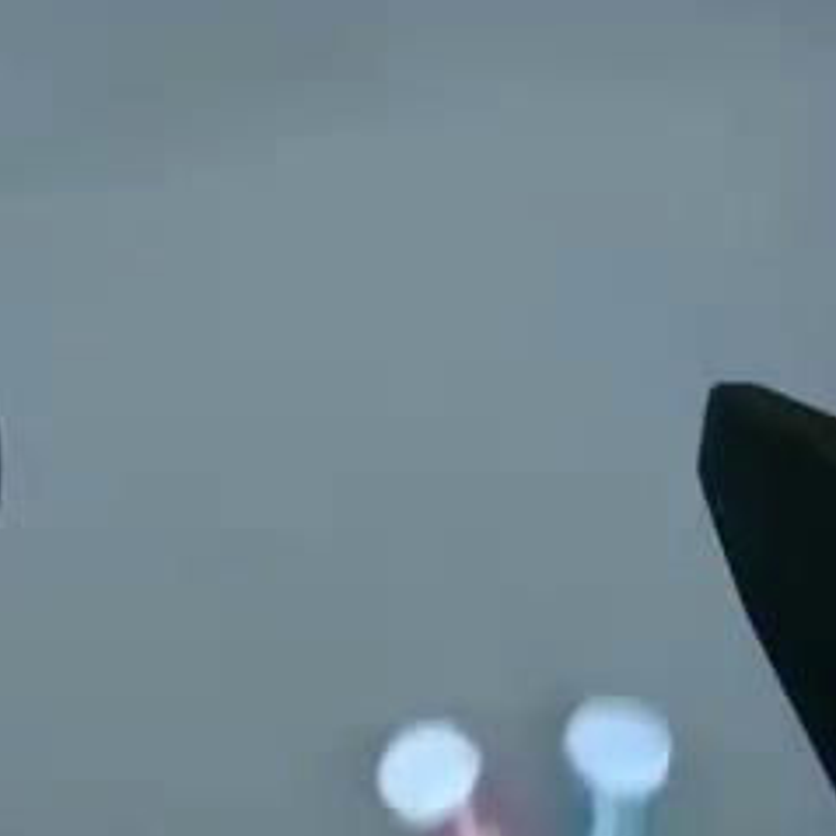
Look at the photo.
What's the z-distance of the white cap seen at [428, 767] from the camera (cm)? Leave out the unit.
31.0
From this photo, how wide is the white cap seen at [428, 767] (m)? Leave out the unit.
0.028
